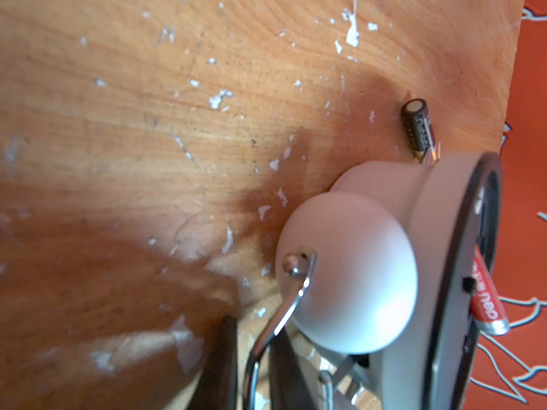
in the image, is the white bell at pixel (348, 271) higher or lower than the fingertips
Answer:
higher
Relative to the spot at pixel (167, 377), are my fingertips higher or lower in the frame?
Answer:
higher
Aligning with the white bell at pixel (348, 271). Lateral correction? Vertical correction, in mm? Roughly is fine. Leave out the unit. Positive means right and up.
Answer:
(26, 33)
